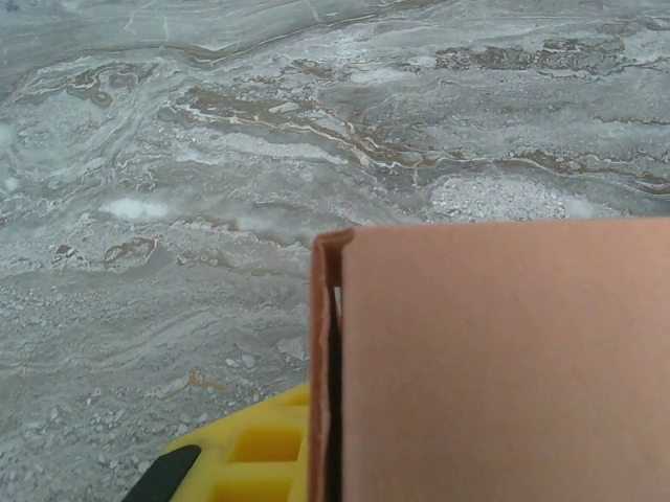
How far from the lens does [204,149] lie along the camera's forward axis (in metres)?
0.212

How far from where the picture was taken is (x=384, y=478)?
0.101 feet

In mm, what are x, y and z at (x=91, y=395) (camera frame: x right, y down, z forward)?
(-85, 49, 139)

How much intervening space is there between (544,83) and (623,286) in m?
0.245

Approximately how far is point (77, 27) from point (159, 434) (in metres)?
0.309

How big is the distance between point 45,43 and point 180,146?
0.170m

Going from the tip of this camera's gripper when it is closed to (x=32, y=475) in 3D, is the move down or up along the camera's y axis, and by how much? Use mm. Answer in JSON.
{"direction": "down", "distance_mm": 34}

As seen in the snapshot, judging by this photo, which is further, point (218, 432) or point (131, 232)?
point (131, 232)

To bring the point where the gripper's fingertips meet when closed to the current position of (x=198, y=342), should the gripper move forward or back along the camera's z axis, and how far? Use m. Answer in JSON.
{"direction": "forward", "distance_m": 0.056}

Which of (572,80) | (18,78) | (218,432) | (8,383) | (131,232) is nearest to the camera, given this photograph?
(218,432)

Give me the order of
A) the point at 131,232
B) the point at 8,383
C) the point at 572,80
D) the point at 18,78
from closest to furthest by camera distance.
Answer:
the point at 8,383, the point at 131,232, the point at 572,80, the point at 18,78

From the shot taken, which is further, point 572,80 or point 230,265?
point 572,80

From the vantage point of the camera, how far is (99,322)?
0.155 metres

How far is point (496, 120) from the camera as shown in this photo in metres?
0.218

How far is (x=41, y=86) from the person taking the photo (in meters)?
0.253

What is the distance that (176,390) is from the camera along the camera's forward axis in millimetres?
139

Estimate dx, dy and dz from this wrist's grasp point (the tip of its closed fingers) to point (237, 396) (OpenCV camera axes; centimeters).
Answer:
(-3.6, 1.4, 4.4)

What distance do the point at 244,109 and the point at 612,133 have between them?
0.196m

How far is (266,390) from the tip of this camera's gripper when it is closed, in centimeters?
5.3

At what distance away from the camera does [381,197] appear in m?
0.188

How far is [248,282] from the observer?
163 mm

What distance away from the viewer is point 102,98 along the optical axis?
0.243 m

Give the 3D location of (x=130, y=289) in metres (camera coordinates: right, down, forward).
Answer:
(-0.084, 0.015, 0.163)

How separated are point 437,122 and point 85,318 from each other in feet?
0.614

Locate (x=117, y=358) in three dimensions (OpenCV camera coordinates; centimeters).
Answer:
(-8.0, 3.8, 14.6)

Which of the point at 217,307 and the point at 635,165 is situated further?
the point at 635,165

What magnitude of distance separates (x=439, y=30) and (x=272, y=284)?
21.9 cm
